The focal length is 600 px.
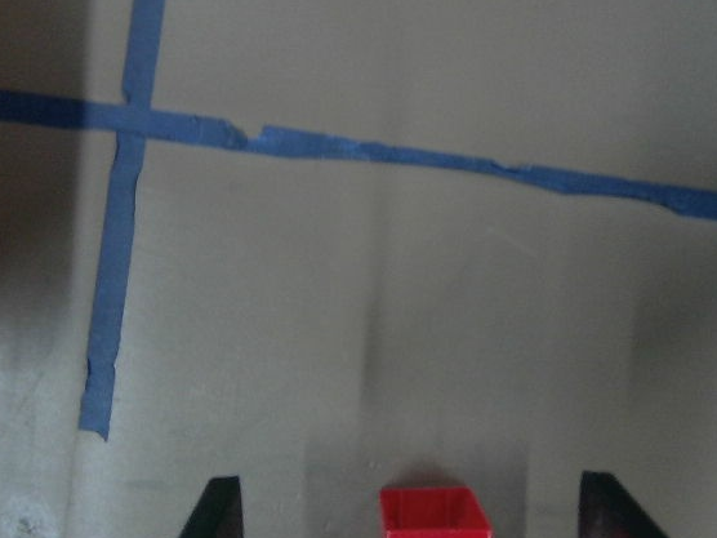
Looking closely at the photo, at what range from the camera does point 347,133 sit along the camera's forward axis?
19.7 cm

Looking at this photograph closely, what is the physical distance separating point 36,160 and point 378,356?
0.424 ft

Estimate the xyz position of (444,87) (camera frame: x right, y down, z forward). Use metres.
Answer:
(0.028, -0.060, 0.196)

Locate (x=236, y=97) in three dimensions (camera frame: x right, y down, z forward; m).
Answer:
(-0.040, -0.056, 0.195)

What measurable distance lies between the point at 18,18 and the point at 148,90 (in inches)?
1.86

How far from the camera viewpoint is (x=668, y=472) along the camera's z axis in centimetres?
20.4

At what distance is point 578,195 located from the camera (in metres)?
0.199

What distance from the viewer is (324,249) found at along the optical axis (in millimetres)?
199

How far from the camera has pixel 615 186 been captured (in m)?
0.199

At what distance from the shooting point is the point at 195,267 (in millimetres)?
198

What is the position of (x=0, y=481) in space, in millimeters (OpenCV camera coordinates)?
(-120, 72, 201)

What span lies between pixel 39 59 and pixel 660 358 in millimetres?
229

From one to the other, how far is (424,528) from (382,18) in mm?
160

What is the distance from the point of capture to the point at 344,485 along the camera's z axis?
7.98 inches

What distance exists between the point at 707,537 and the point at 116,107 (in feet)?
0.816

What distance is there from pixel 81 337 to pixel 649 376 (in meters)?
0.192

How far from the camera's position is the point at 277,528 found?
0.203 meters

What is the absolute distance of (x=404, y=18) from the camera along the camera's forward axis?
0.195 m
